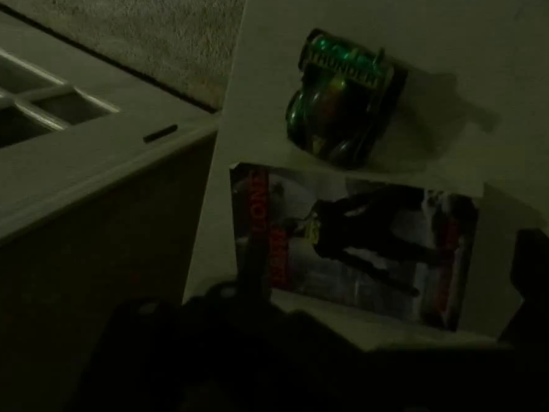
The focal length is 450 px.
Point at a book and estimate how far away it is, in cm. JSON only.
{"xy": [355, 243], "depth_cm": 31.7}
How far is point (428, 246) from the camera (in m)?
0.299
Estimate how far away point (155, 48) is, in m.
1.196
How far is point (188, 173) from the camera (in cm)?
95.7
